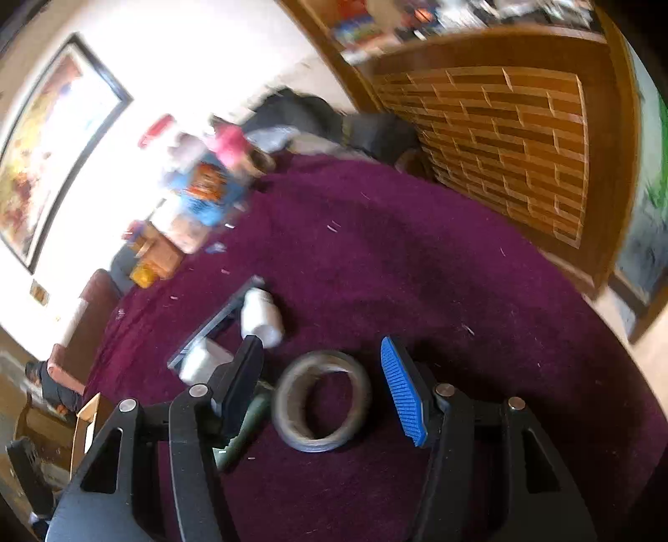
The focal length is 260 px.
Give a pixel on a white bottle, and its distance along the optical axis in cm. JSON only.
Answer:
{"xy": [261, 317], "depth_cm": 18.1}

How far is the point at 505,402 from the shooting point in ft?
0.20

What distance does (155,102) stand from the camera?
1.11 m

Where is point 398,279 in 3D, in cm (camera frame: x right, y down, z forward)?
(5.0, 0.4, 16.1)

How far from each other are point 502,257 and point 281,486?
18.3 centimetres

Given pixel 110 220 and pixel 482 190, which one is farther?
pixel 110 220

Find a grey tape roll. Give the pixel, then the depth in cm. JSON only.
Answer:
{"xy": [288, 411], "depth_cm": 12.8}

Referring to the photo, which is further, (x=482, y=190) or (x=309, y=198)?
(x=482, y=190)

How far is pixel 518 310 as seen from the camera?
97mm

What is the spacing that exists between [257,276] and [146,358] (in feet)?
0.80

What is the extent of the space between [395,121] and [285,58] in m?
0.96

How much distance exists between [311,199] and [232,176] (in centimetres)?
21.6

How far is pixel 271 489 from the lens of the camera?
113 millimetres

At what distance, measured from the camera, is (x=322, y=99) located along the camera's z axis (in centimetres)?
131.0

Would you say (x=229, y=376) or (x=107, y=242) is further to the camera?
(x=107, y=242)

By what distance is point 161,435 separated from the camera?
0.197 ft

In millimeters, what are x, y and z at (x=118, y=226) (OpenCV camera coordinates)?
(-1483, -350, 1438)

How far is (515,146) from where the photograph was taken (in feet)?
1.65

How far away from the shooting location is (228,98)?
1.27m
